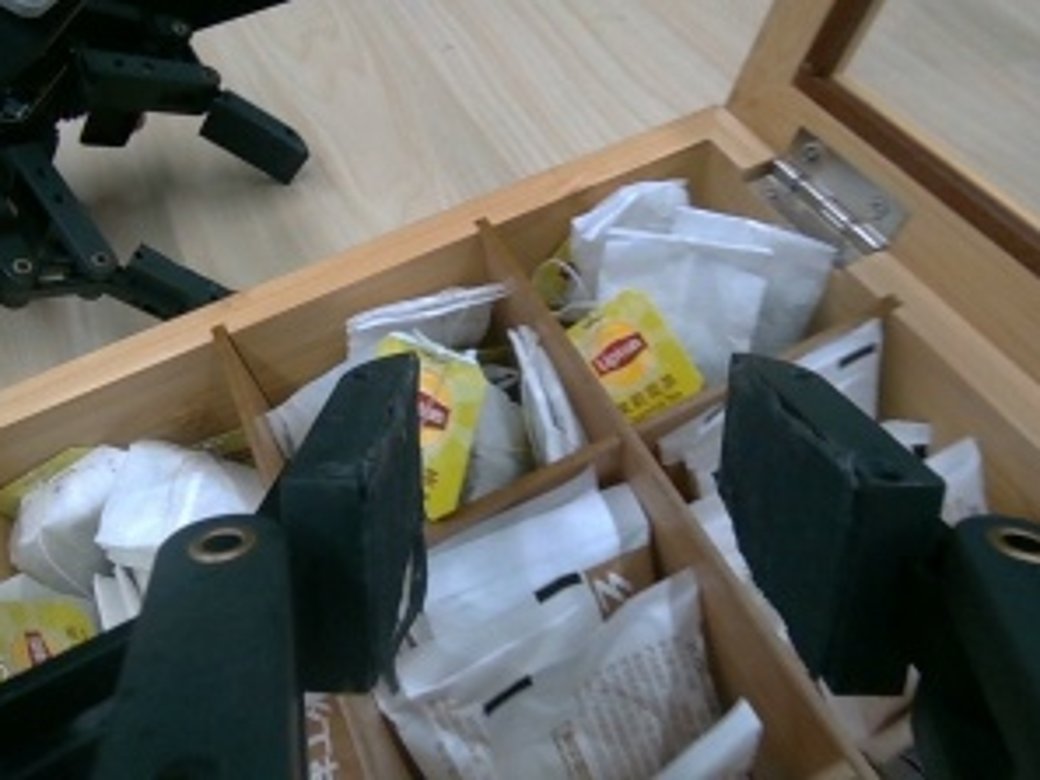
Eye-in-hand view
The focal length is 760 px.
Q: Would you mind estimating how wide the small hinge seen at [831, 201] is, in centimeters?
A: 1.9 centimeters
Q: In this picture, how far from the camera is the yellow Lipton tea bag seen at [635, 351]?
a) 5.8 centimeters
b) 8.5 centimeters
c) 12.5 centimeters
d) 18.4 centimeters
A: d)
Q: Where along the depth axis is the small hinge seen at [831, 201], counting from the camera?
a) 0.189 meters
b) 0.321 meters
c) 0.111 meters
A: a)
